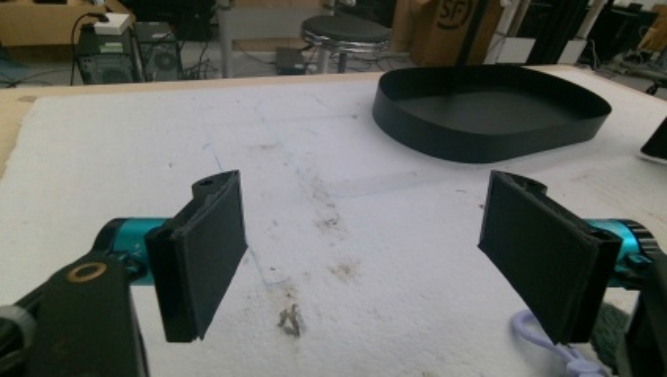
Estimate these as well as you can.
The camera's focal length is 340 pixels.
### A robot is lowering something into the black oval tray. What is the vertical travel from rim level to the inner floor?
30 mm.

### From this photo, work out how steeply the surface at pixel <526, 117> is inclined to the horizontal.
1 deg.

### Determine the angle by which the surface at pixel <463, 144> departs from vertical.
3 deg.

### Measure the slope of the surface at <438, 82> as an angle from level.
77 deg.

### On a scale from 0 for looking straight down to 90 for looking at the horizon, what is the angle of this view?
53 deg.

